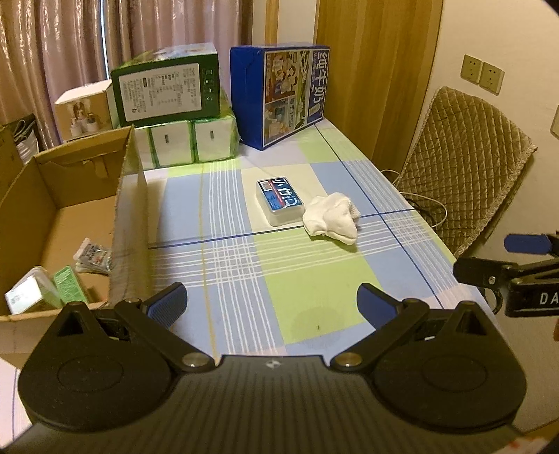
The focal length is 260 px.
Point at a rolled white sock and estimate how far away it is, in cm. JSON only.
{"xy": [331, 222], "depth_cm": 35.3}
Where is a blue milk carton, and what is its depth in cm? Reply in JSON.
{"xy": [283, 96], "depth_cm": 52.6}
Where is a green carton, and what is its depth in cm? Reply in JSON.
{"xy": [168, 89], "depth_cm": 39.8}
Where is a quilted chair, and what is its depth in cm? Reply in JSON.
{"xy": [465, 168], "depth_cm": 65.0}
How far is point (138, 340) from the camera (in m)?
0.069
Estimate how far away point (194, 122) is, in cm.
45.5
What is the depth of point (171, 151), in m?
0.482
